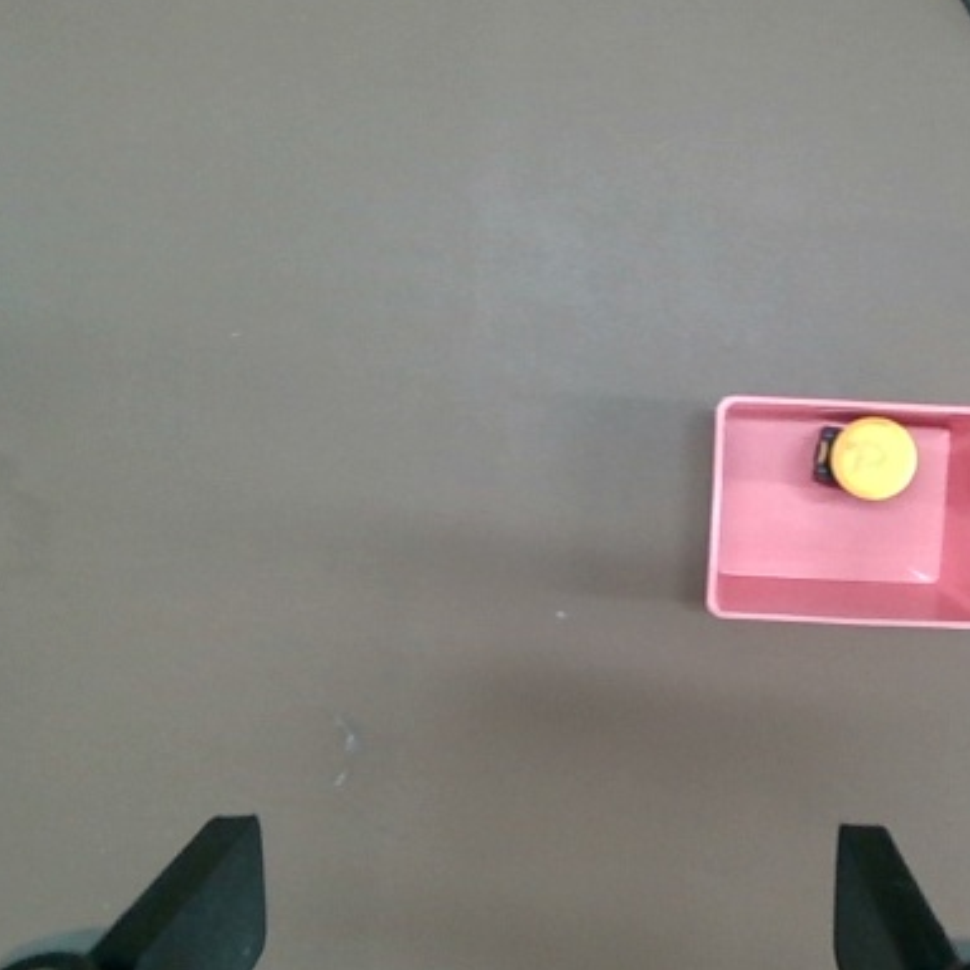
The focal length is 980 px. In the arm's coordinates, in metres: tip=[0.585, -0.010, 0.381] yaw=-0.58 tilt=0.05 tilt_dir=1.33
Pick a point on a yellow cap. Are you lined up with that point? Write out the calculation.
Yellow cap: pixel (872, 453)
Going straight down, the gripper lands at: (609, 555)
Offset right in the picture ≈ 0.130 m
Offset up in the picture ≈ 0.057 m
Picture right, in the arm's axes = (cos(yaw), sin(yaw)) = (cos(-0.58), sin(-0.58)) = (0.836, -0.548)
Picture up, in the arm's axes = (-sin(yaw), cos(yaw)) = (0.548, 0.836)
Move = offset right · picture right + offset up · picture up = 0.130 · (0.836, -0.548) + 0.057 · (0.548, 0.836) = (0.140, -0.024) m
Goal = tip + move = (0.585, -0.010) + (0.140, -0.024) = (0.725, -0.034) m
Length of the move = √(0.140² + (-0.024)²) = 0.142 m
Lined up (within 0.02 m)? 0.142 ≥ 0.02, so no
